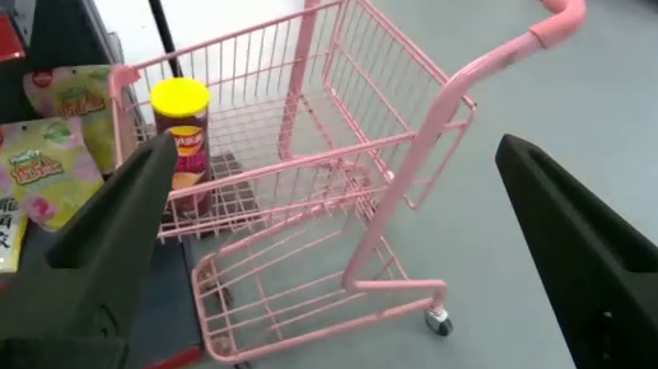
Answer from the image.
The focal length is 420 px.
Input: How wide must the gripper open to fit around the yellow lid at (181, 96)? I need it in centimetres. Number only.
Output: 7
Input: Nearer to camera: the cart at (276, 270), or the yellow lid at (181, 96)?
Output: yellow lid
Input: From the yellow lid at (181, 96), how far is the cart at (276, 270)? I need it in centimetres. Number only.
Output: 81
